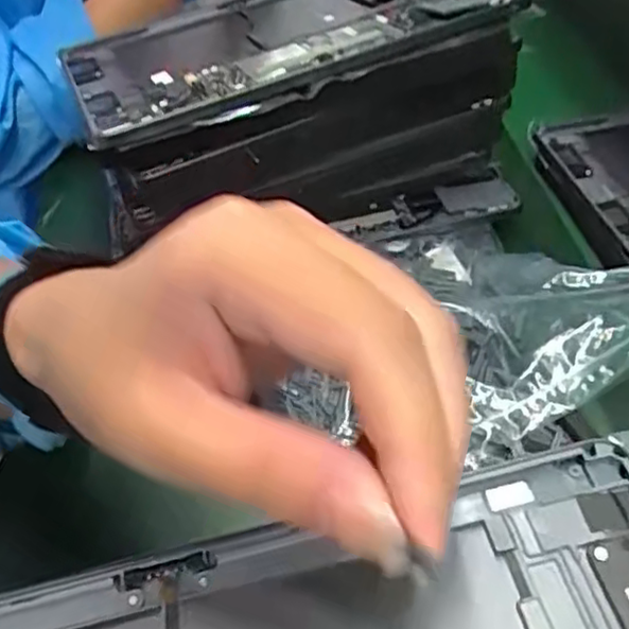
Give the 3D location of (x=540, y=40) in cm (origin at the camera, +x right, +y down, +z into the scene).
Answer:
(13.5, -16.4, 41.4)

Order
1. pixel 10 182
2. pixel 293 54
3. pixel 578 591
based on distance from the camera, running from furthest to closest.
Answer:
1. pixel 10 182
2. pixel 293 54
3. pixel 578 591

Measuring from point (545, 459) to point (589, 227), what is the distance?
1.067ft

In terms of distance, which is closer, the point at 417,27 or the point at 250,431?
the point at 250,431

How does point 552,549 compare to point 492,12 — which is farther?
point 492,12

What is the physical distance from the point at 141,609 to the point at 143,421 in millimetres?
65

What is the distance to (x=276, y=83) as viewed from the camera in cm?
35.3

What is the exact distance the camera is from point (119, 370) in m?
0.147

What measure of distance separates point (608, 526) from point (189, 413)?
11.2 cm

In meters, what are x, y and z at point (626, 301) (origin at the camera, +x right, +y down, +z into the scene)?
(0.173, -0.007, 0.387)

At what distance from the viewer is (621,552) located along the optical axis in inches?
6.73

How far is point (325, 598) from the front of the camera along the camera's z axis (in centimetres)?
17.8

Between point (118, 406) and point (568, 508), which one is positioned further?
point (568, 508)

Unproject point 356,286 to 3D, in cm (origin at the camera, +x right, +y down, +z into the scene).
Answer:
(0.8, -0.5, 13.0)

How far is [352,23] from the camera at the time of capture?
39.7cm

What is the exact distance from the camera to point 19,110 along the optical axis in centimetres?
53.9

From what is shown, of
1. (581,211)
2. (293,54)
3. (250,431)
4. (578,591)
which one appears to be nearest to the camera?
(250,431)

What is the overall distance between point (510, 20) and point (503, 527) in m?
0.301

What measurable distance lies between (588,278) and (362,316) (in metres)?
0.306

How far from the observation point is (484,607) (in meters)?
0.170

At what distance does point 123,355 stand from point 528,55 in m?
0.375

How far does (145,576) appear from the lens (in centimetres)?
18.4

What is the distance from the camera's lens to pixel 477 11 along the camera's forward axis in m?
0.379
